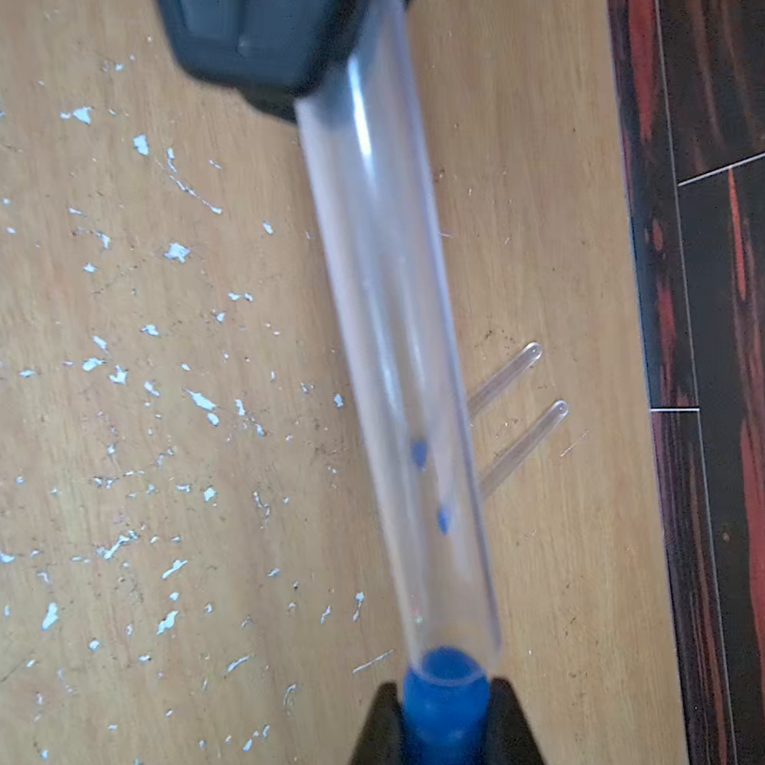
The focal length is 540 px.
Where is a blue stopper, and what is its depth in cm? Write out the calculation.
Location: (446, 692)
Endpoints: (405, 728), (482, 736)
Size in pixels = √((482 − 405)² + (736 − 728)²) = 77 px
Physical size ≈ 1.2 cm
Depth = focal length × physical size / size in pixels = 540 × 1.2 / 77 = 8.4 cm
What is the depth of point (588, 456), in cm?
52.3
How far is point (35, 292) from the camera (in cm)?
24.1
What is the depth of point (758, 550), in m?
0.559
